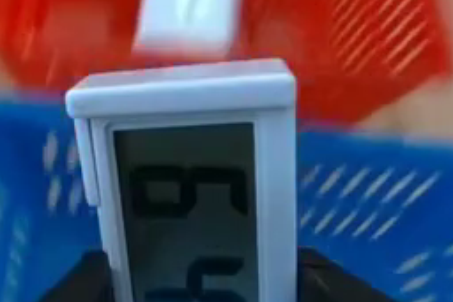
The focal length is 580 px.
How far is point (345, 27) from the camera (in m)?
0.233
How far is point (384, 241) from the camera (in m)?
0.198
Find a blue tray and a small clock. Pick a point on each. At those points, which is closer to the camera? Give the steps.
Blue tray: at (411, 205), depth ≈ 18.0 cm
Small clock: at (183, 126), depth ≈ 9.1 cm
Depths: 9.1 < 18.0
Closer to the camera: small clock
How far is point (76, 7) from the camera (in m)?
0.237
